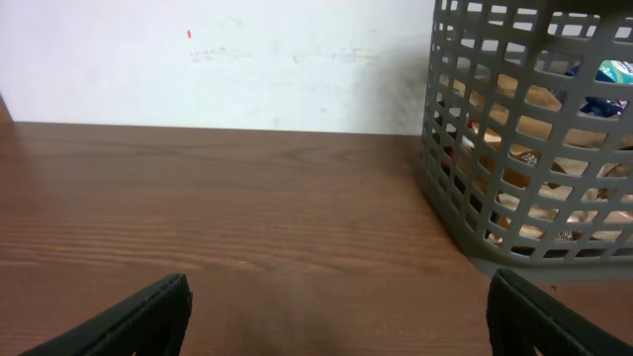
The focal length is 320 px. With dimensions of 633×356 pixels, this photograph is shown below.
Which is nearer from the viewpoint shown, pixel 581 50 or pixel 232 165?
pixel 581 50

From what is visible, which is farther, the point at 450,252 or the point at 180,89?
the point at 180,89

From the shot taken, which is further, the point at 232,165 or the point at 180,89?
the point at 180,89

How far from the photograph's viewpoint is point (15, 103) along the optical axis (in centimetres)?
58.7

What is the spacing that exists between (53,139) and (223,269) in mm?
454

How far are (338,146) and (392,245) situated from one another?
253 millimetres

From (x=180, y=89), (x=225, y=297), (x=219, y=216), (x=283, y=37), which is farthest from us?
(x=180, y=89)

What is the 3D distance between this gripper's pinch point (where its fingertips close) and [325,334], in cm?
19.3

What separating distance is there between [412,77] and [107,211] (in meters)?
0.514

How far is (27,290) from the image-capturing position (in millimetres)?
285

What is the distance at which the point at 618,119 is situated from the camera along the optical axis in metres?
0.210

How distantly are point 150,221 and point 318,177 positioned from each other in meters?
0.227

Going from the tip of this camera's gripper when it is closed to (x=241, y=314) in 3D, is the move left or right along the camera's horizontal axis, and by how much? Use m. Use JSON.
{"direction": "left", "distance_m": 0.065}

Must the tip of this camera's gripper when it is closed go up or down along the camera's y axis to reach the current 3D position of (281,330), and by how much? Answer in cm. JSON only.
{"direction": "down", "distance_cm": 9.2}

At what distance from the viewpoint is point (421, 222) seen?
39.6 cm

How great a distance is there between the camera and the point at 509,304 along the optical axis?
6.9 cm

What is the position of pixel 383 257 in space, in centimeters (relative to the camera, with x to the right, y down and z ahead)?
(6.9, 8.4, 34.2)

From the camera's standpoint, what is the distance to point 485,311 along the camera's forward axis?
0.079 meters

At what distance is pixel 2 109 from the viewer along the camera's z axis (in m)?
0.582

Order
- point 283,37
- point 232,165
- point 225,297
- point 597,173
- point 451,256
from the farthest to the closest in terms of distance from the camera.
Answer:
point 283,37 > point 232,165 > point 451,256 > point 225,297 > point 597,173

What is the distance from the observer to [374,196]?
17.35 inches

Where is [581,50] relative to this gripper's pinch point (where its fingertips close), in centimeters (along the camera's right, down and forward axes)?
(16.1, -11.1, 9.8)

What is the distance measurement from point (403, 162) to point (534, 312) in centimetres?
47.7

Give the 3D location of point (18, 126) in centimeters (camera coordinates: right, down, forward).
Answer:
(-55.4, -9.7, 58.6)

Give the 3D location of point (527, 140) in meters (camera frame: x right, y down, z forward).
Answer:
(0.157, -0.028, 0.240)

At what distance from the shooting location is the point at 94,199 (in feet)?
1.329

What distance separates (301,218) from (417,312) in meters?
0.169
